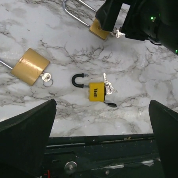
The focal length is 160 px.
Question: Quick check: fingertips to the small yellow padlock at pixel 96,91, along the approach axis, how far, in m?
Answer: Approx. 0.141 metres.

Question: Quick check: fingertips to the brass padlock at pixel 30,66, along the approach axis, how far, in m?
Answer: Approx. 0.157 metres.

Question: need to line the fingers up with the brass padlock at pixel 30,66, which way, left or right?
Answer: Pretty sure it's left.

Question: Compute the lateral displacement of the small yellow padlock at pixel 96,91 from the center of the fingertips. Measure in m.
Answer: Roughly 0.024 metres to the left.

